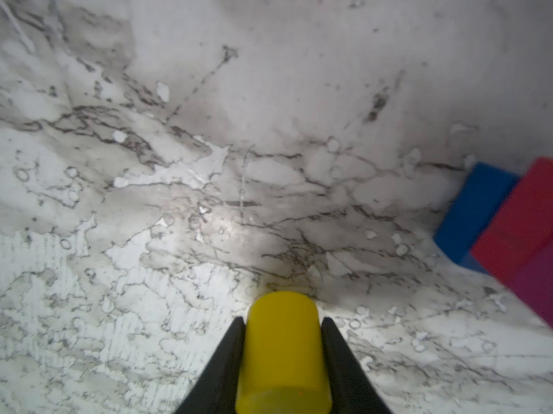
<question>If the goal is alignment with the tower near (551, 229), is the correct sideways move for the gripper right or left?</question>
<answer>right</answer>
<question>Which direction, right or left, would a robot push the tower near (551, 229) to get it to the yellow cylinder near (282, 358)?</question>
<answer>left</answer>
<question>Should the tower near (551, 229) go down or up in the frame in order to reach the yellow cylinder near (282, 358)?</question>
<answer>down</answer>
